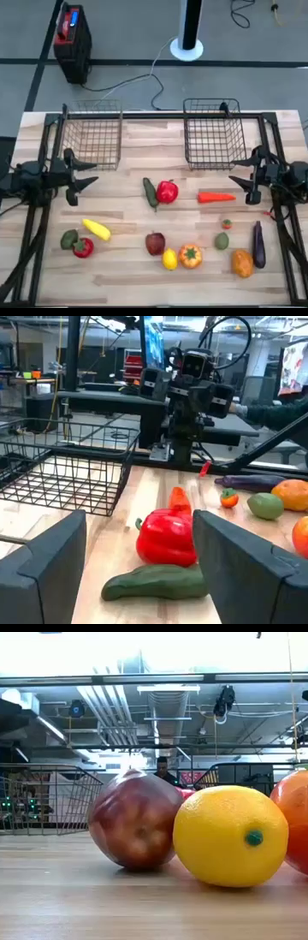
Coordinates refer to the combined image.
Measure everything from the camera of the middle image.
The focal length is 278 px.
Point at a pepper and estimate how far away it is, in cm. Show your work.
Position in the image: (167, 537)
Edges: (161, 509), (167, 563)
Size in the image = sqrt((167 - 161)^2 + (563 - 509)^2) = 54 px
Actual size: about 7.0 cm
Depth = focal length * actual size / size in the image = 278 * 7.0 / 54 = 36.0 cm
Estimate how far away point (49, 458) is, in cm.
77.5
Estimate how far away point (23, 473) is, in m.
0.637
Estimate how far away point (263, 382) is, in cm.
402.2
